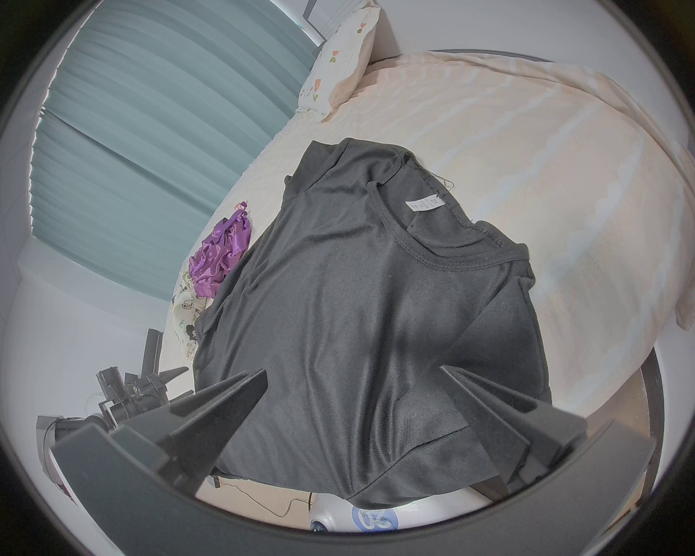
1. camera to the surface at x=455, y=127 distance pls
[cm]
~18.2 cm.
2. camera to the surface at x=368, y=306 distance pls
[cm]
~16.4 cm.
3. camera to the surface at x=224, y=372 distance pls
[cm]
~28.2 cm.
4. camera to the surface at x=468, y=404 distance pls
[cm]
~6.2 cm.
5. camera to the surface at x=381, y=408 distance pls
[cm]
~12.4 cm.
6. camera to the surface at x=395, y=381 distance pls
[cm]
~12.7 cm.
